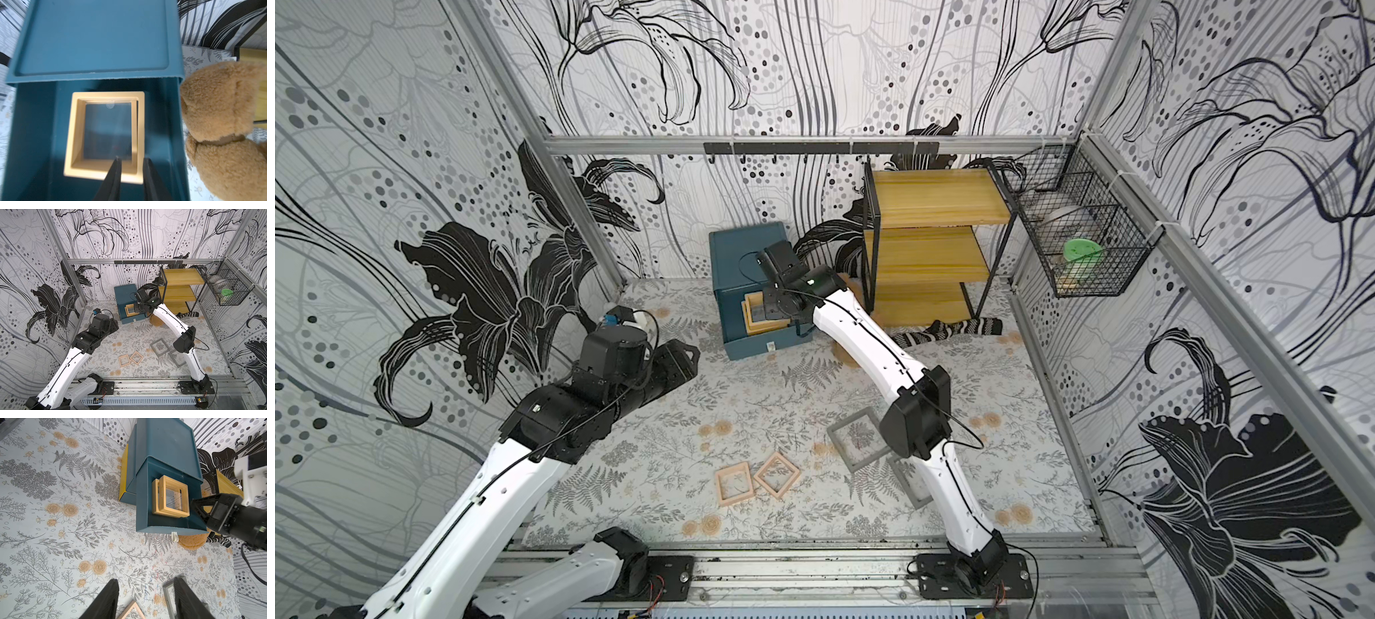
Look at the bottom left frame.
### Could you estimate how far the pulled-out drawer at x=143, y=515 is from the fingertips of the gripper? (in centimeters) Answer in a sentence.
The pulled-out drawer at x=143, y=515 is located 15.5 cm from the end effector's fingertips.

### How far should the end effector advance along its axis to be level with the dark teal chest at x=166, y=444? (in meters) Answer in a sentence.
Measured along the approach axis, the fingertips are short of the dark teal chest at x=166, y=444 by 0.284 m.

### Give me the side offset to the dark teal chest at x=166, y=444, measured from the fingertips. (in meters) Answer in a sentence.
The arm's lateral step to align the jaws with the dark teal chest at x=166, y=444 is 0.058 m to the right.

